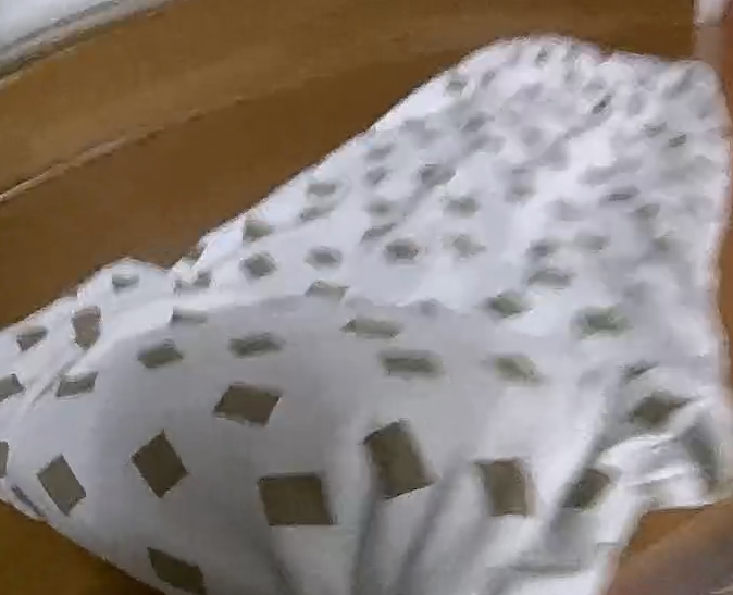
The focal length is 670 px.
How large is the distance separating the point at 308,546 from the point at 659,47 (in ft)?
2.104

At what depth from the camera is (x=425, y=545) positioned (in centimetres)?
12.4

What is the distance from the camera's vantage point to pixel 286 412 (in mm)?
146

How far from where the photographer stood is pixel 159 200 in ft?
1.293

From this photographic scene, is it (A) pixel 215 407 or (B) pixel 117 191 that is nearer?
(A) pixel 215 407

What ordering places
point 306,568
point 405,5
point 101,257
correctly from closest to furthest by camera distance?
point 306,568, point 101,257, point 405,5

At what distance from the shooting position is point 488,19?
57.5 centimetres

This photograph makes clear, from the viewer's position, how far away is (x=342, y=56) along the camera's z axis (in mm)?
529

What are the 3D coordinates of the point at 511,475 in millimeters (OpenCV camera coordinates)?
(30, 37, 134)

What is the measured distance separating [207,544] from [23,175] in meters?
0.391

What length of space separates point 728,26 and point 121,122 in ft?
2.194

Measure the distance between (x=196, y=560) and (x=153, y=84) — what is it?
16.12 inches

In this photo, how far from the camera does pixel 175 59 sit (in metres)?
0.465

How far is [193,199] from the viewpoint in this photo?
15.33 inches

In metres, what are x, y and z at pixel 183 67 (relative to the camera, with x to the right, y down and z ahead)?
(-0.134, -0.178, 0.471)

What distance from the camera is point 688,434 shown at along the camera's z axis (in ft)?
0.595

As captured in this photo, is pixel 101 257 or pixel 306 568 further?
pixel 101 257

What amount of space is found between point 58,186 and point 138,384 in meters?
0.326

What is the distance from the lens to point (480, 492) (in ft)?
0.424

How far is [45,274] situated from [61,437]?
213 mm

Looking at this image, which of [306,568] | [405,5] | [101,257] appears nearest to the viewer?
[306,568]

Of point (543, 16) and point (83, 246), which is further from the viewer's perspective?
point (543, 16)

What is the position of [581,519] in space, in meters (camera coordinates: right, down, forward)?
(0.048, 0.048, 0.138)
